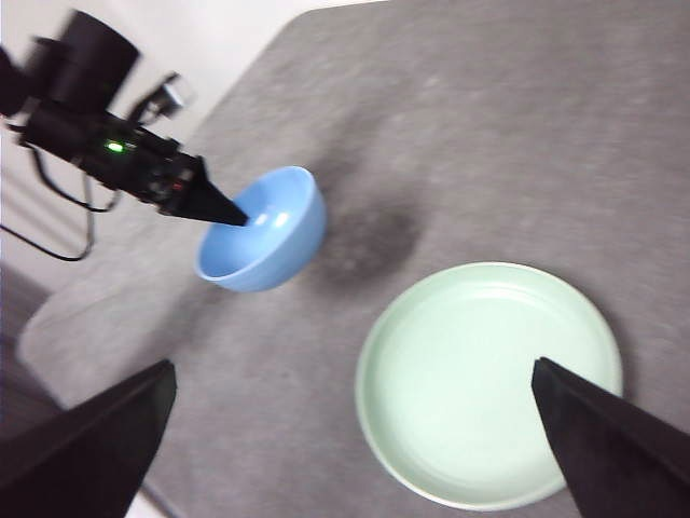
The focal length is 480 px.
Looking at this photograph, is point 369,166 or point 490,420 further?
point 369,166

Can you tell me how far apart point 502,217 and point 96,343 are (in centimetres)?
53.4

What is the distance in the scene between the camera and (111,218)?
32.28 inches

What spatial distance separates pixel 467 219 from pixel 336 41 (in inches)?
19.75

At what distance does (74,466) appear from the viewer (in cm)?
8.6

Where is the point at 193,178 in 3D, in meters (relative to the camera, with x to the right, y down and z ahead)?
(-0.142, -0.070, 0.432)

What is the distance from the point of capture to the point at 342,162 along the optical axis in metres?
0.644

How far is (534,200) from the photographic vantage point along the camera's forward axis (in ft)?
1.570

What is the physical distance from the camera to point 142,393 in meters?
0.105

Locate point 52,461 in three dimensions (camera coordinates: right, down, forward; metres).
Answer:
(-0.049, 0.033, 0.080)

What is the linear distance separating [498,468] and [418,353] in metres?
0.112

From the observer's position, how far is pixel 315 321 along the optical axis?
0.509 metres

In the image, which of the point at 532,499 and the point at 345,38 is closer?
the point at 532,499

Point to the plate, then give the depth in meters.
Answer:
(484, 383), 0.395 meters

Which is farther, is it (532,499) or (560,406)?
(532,499)

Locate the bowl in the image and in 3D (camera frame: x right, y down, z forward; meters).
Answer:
(268, 232), at (-0.089, -0.026, 0.510)

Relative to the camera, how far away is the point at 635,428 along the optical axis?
0.086 meters

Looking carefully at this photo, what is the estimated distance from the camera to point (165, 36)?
1.174 m

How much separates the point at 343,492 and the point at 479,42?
581mm
